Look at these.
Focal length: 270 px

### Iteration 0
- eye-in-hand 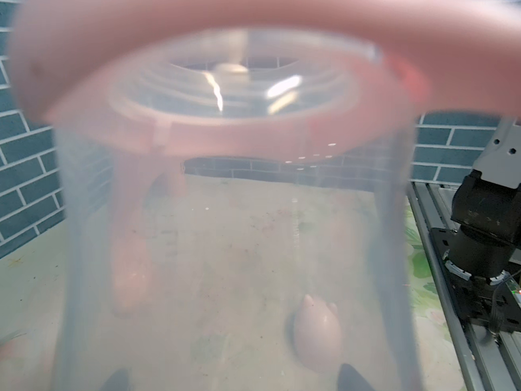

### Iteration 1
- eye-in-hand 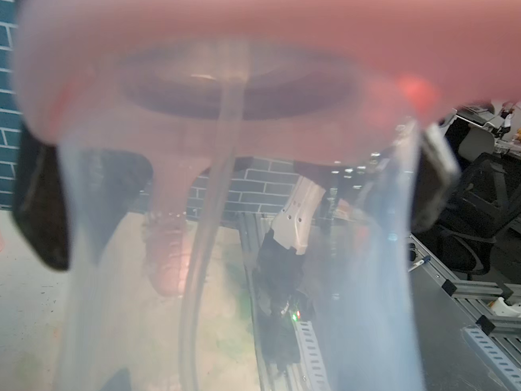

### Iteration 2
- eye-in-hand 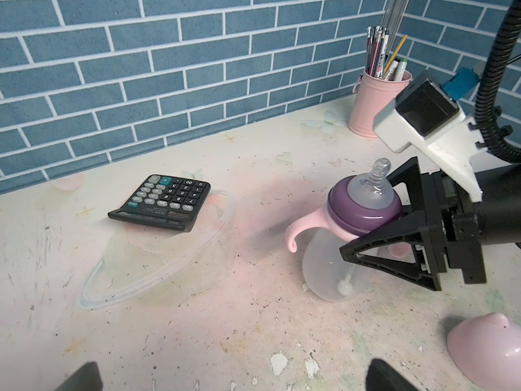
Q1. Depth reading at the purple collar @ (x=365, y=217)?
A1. It's about 0.243 meters away.

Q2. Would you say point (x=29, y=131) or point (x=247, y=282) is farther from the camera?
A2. Point (x=29, y=131) is deeper.

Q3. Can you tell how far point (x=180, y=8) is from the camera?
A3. 0.480 meters or so.

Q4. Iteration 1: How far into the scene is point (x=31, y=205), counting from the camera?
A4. I'd say 0.058 meters.

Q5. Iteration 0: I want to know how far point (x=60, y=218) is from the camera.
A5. Maybe 0.573 meters.

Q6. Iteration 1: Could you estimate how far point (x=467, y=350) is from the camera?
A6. Somewhere near 0.547 meters.

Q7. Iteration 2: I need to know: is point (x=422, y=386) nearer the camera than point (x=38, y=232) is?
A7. yes

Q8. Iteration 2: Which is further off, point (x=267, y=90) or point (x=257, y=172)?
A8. The more distant is point (x=267, y=90).

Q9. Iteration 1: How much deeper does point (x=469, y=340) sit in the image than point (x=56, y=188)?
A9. About 0.510 meters.

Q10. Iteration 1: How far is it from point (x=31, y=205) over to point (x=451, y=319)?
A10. My estimate is 0.773 meters.

